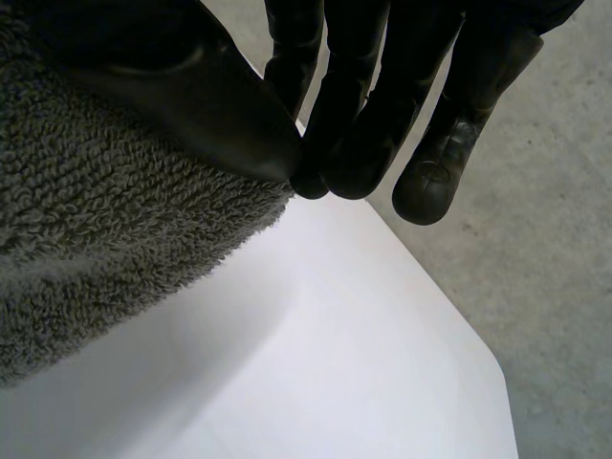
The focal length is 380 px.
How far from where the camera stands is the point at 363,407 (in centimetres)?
31.2

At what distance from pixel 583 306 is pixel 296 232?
1.726ft

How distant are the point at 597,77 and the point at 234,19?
24.21 inches

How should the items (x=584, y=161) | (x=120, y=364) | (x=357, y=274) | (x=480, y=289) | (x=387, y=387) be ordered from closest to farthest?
(x=120, y=364) < (x=387, y=387) < (x=357, y=274) < (x=584, y=161) < (x=480, y=289)

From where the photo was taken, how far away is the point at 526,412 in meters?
0.692

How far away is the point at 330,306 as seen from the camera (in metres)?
0.371

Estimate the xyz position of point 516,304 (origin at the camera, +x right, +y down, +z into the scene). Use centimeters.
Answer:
(37.5, 13.7, 65.4)

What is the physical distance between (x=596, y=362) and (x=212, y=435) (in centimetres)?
69.9

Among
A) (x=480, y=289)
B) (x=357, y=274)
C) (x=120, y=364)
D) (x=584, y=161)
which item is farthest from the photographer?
(x=480, y=289)

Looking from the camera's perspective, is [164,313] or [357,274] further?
[357,274]

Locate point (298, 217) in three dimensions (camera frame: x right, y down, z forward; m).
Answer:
(-0.004, -0.010, 0.445)

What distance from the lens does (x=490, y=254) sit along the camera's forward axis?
2.136 feet

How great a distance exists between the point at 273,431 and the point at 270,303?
0.324ft

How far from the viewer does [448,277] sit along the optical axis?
688mm

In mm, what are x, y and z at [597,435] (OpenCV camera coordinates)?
(515, 366, 655)

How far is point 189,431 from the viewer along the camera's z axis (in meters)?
0.197

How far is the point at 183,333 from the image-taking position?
23.2cm

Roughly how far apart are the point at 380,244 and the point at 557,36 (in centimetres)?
39.8

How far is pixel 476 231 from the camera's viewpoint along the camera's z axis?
2.136ft

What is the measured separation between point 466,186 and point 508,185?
6.4 cm

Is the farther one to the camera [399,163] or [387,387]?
[399,163]

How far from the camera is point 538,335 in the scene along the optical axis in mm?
652

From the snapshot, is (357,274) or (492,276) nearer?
(357,274)
